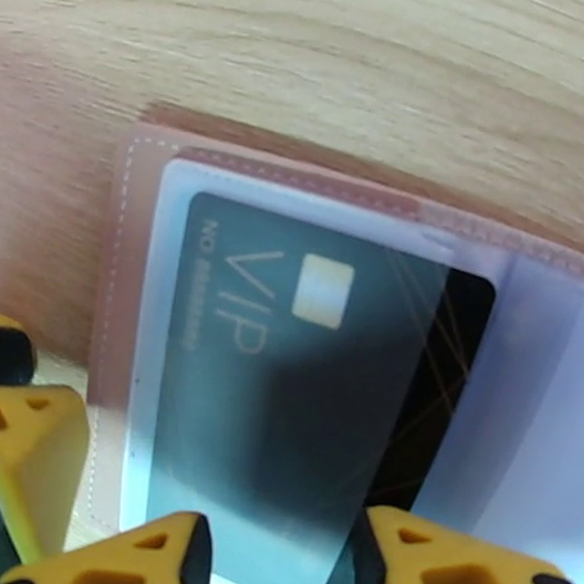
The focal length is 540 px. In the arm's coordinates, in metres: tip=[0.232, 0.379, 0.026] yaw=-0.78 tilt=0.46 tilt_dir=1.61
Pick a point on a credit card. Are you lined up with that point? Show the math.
Credit card: pixel (309, 401)
Where the gripper would land: (311, 491)
Gap right in the image ≈ 0.000 m
Gap up in the image ≈ 0.021 m
Image right, in the arm's axes = (cos(yaw), sin(yaw)) = (cos(-0.78), sin(-0.78)) = (0.711, -0.703)
Image up, in the arm's axes = (-sin(yaw), cos(yaw)) = (0.703, 0.711)
Move = gap right * image right + gap up * image up = 0.000 * (0.711, -0.703) + 0.021 * (0.703, 0.711) = (0.015, 0.015) m
Target = tip + move = (0.232, 0.379) + (0.015, 0.015) = (0.247, 0.394) m
Distance to move = sqrt(0.015^2 + 0.015^2) = 0.021 m
Lined up (within 0.02 m)? 0.021 >= 0.02, so no
